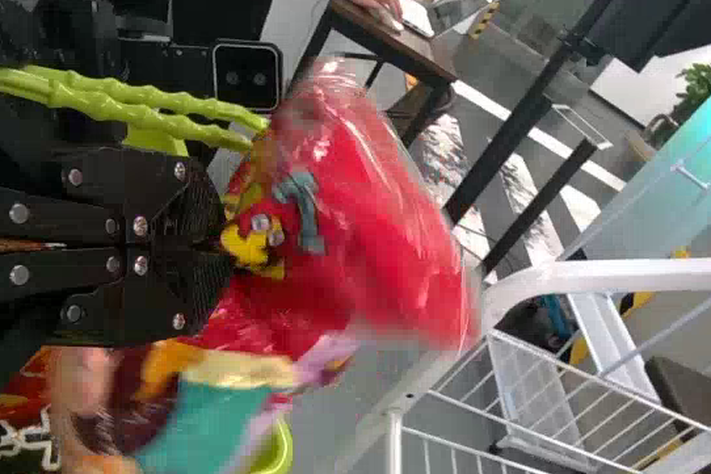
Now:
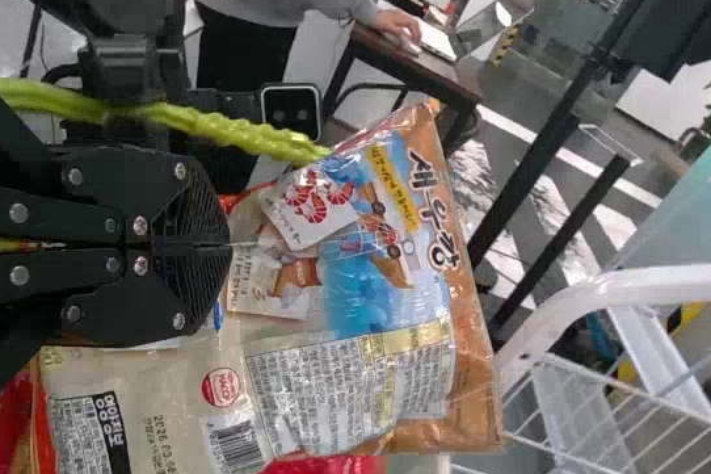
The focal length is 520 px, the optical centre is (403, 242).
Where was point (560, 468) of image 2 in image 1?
[511, 436]
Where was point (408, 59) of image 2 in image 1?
[385, 34]
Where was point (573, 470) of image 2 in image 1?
[523, 439]
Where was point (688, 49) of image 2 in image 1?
[661, 39]
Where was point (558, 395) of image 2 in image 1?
[513, 368]
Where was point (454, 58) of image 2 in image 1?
[431, 34]
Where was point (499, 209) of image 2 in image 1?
[467, 186]
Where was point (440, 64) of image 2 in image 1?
[416, 40]
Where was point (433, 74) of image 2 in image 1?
[409, 50]
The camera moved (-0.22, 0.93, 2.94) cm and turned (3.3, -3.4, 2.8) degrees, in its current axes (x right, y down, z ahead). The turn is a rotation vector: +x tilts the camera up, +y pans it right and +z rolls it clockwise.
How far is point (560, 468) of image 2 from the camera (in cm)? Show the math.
In image 1: (511, 436)
Lens distortion: small
With the camera's turn undone = (511, 436) rotated by (-3.3, 3.4, -2.8) degrees = (557, 468)
Parallax in x = 557 - 560 = -3 px, too small to triangulate
Estimated depth: about 163.2 cm
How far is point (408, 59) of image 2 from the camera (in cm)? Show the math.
In image 1: (385, 34)
Lens distortion: small
With the camera's turn undone = (385, 34) rotated by (-3.3, 3.4, -2.8) degrees = (407, 68)
Parallax in y = 68 - 59 = 9 px, too small to triangulate
Estimated depth: about 116.5 cm
